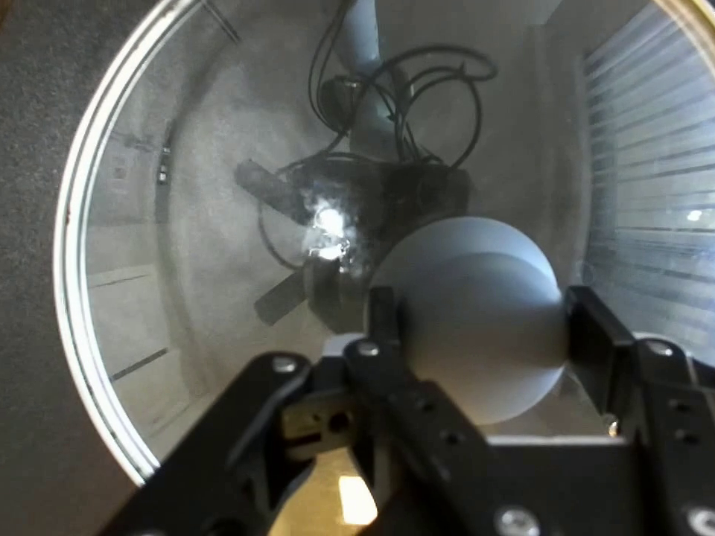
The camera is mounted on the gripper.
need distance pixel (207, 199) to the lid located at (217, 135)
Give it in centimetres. 3 centimetres
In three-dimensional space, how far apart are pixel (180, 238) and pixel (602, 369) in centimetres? 19 centimetres
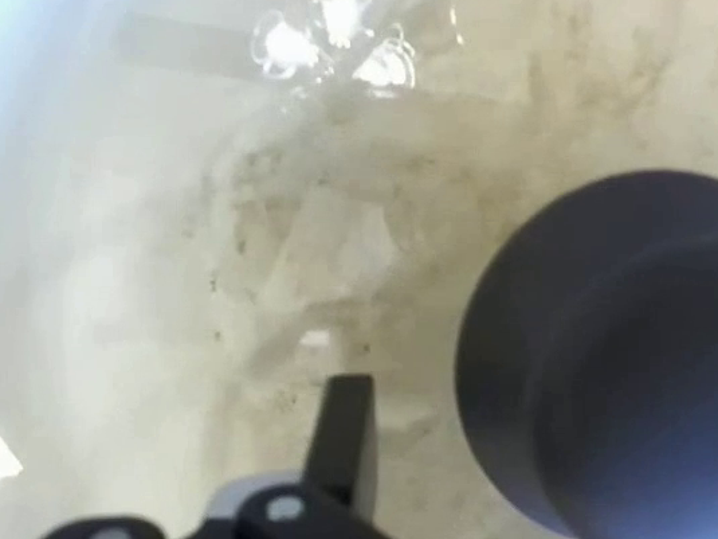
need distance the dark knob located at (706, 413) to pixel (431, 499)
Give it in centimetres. 14 centimetres
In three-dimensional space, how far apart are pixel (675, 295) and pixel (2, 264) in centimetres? 16 centimetres
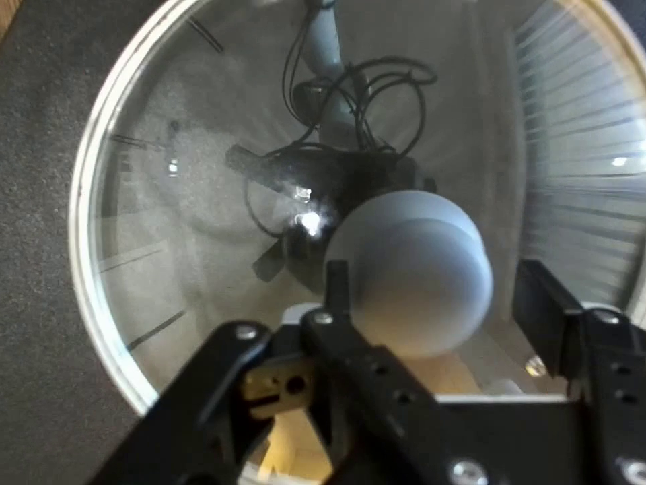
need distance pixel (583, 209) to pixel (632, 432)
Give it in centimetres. 19 centimetres
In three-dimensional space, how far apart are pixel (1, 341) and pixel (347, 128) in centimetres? 19 centimetres
